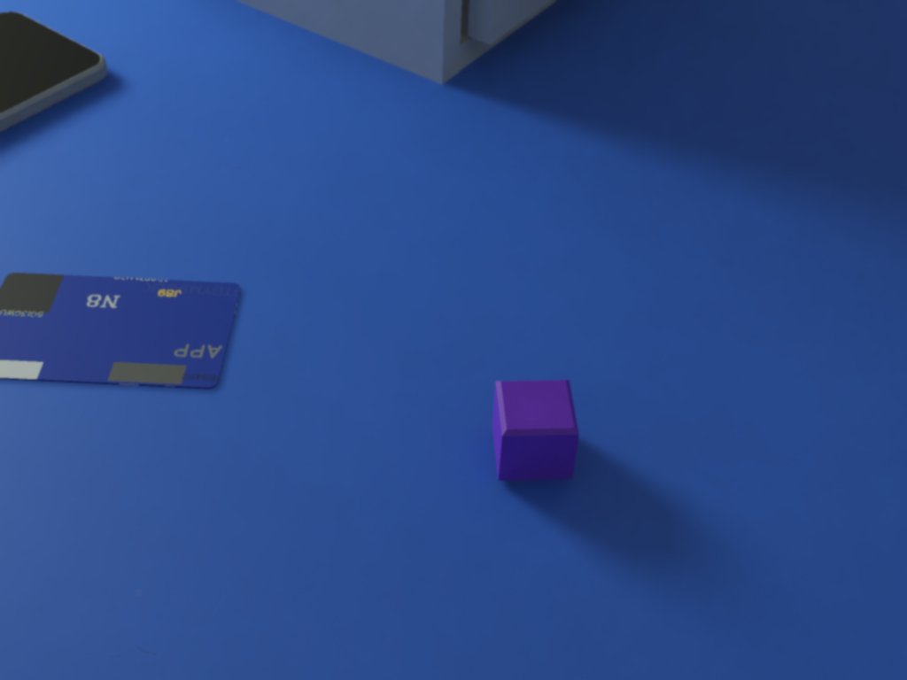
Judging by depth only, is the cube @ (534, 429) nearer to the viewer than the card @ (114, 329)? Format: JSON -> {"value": true}
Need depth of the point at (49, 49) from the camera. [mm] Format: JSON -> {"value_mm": 565}
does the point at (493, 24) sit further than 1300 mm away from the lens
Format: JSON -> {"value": false}
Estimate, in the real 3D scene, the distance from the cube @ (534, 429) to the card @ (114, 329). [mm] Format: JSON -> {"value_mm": 158}
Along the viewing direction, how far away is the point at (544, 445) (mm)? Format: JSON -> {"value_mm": 388}
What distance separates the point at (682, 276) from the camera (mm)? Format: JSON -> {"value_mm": 476}
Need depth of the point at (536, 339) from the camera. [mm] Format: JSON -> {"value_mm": 448}
